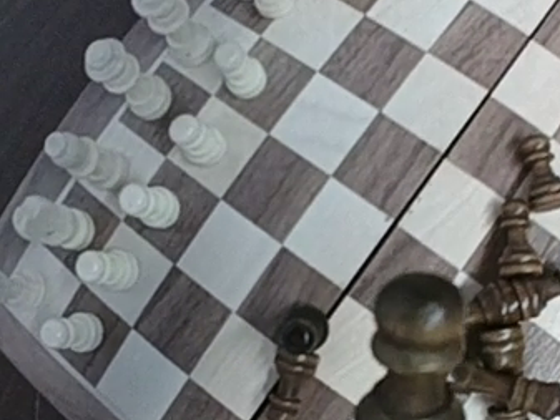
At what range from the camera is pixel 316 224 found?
0.203 metres

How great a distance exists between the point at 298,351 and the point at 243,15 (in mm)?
137

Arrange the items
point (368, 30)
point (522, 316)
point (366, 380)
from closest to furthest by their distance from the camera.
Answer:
point (522, 316) < point (366, 380) < point (368, 30)

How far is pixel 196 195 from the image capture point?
0.215 metres

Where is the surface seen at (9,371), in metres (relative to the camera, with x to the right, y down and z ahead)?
(-0.137, 0.076, 0.251)

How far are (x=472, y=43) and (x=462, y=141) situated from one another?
0.041 metres

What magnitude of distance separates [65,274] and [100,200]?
3.4cm

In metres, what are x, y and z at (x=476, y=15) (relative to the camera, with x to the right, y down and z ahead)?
(0.075, -0.078, 0.203)

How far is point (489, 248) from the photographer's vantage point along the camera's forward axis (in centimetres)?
18.8

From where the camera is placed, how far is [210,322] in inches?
8.09

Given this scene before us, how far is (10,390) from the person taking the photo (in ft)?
0.818

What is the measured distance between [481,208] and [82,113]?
170 mm

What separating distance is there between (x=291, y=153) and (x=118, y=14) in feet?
0.434

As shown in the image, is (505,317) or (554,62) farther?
(554,62)

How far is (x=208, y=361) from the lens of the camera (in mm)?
203

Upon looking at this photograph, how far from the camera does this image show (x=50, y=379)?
0.217 meters

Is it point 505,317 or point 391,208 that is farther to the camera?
point 391,208

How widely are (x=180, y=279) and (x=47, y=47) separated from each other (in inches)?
6.16

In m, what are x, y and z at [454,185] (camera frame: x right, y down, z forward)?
(0.062, -0.009, 0.194)

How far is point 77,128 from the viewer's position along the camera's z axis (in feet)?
0.768

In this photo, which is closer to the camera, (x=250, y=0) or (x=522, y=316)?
(x=522, y=316)

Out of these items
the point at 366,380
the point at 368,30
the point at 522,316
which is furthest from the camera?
the point at 368,30

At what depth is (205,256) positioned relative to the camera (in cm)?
21.0
